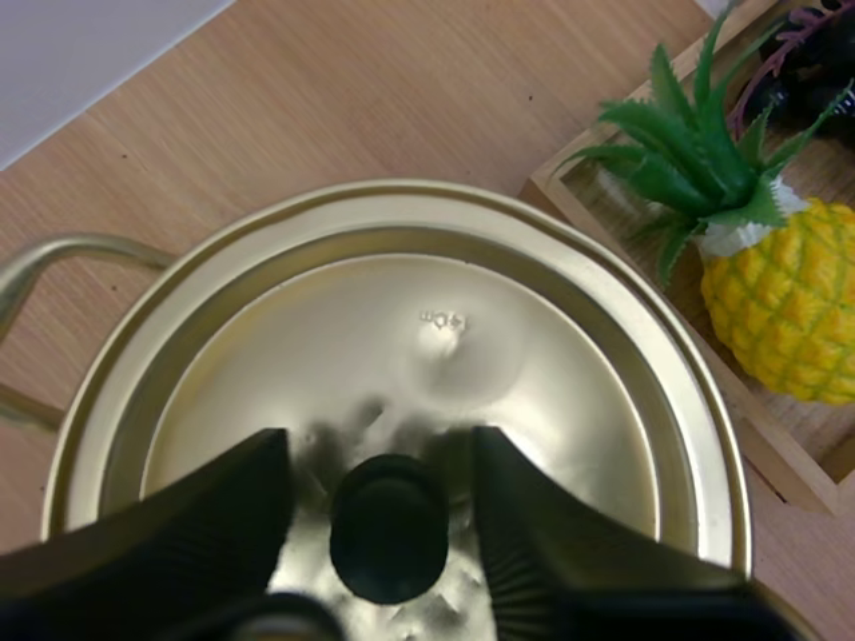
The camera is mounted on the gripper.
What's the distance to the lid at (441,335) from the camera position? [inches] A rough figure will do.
Roughly 5 inches.

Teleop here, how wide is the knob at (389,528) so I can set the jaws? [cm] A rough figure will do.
2 centimeters wide.

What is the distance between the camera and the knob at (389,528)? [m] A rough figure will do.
Roughly 0.10 meters from the viewpoint.

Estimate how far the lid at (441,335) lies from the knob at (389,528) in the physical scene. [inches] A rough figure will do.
Straight line: 2 inches.

